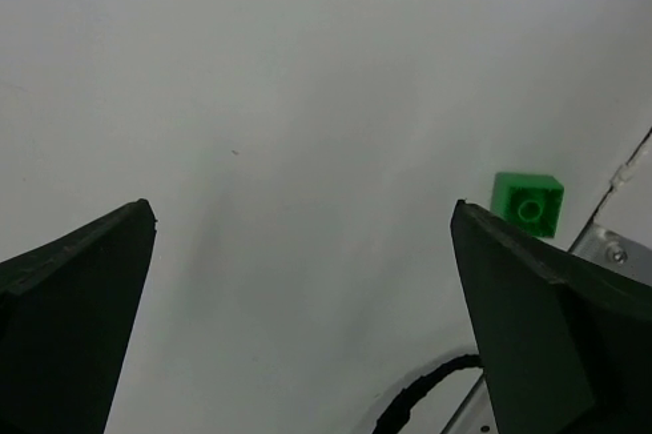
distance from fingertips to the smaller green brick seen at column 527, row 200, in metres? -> 0.181 metres
